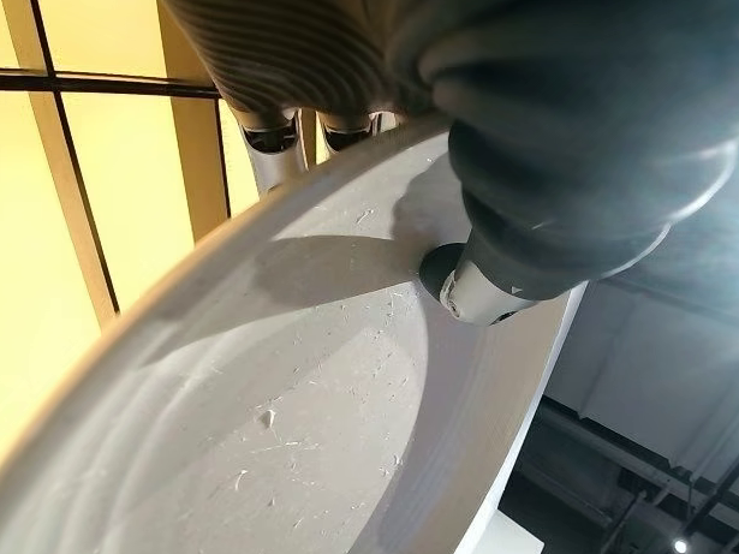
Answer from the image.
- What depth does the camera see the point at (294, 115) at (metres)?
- Approximately 0.111 metres.
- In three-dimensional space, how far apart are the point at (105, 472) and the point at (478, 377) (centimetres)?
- Approximately 17.0 centimetres.
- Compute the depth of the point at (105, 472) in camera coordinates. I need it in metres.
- Approximately 0.065 metres.
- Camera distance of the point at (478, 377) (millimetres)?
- Approximately 197 millimetres.
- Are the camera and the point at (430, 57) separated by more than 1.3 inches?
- Yes.
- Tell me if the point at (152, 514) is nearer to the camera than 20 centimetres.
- Yes.
